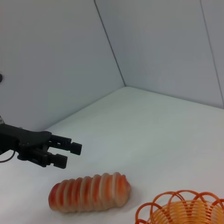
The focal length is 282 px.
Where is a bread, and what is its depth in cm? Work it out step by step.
Location: (89, 191)
Edges: (49, 200), (130, 187)
Span in the image = √((130 - 49)² + (200 - 187)²) = 82 px
Real span ≈ 15.4 cm
Distance from the camera = focal length × real span / span in the image = 282 × 15.4 / 82 = 53.0 cm
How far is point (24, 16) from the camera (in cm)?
84.4
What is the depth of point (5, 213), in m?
0.62
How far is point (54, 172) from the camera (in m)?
0.69
